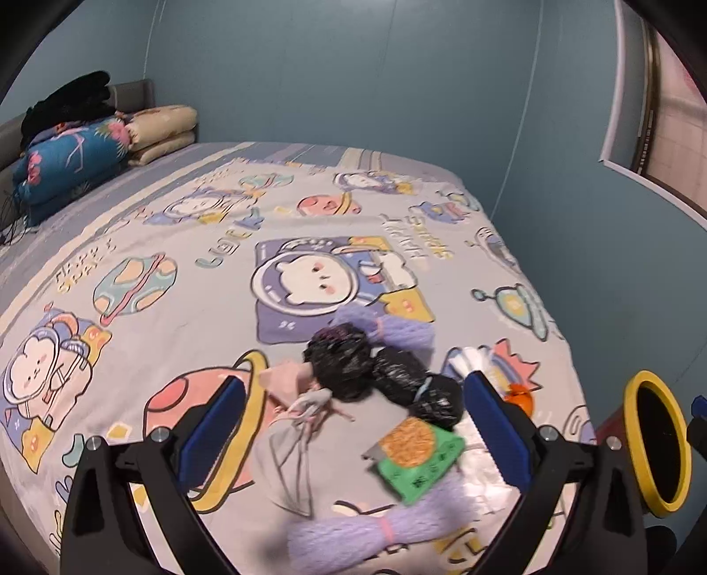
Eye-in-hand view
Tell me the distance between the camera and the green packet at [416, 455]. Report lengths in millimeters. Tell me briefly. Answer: It's about 187 mm away.
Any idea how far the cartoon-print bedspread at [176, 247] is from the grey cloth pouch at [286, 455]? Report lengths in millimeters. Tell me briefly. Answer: Around 441 mm, point to point.
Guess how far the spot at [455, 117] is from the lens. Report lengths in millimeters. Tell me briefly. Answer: The camera is 1208 mm from the spot at [455, 117].
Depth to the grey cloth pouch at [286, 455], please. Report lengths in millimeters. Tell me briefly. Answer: That's 198 mm.
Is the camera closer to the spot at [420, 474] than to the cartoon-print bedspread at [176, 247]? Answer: yes
